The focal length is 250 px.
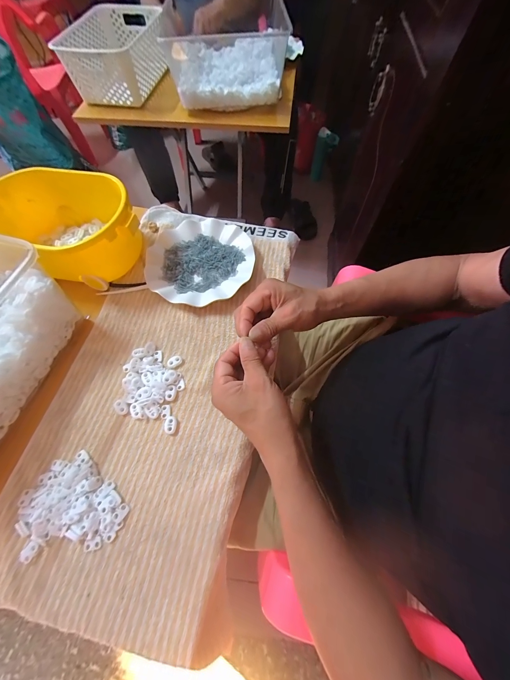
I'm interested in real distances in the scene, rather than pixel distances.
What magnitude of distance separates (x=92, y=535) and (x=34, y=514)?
0.074 metres

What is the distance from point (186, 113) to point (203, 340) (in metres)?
0.679

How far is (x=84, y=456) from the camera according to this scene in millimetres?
319

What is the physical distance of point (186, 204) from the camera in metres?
1.078

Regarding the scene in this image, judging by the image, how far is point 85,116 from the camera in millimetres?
684

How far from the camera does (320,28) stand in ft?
3.180

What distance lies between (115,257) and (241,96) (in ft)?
1.932

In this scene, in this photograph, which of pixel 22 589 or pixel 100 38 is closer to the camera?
pixel 22 589

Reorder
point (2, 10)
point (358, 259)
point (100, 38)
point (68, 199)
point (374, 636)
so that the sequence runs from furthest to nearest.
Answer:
point (2, 10) > point (100, 38) > point (358, 259) > point (68, 199) > point (374, 636)

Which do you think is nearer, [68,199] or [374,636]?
[374,636]

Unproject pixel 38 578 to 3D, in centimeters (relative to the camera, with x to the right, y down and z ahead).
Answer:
(-23.7, 26.1, 27.0)

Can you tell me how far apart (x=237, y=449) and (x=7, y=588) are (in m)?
0.285

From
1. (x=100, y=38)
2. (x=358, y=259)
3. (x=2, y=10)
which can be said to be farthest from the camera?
(x=2, y=10)

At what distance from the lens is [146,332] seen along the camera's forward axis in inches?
15.63

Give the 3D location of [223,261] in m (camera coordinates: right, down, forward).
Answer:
(-0.055, -0.139, 0.436)

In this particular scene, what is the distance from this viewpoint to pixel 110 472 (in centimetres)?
31.1

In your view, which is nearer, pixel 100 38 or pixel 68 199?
pixel 68 199

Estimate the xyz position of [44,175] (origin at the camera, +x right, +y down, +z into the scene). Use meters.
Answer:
(-0.345, -0.269, 0.404)

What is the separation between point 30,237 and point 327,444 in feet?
2.048

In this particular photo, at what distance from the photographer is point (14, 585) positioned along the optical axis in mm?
271

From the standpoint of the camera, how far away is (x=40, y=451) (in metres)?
0.321

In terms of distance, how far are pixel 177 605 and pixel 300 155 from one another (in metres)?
1.452

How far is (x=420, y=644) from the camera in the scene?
0.252m
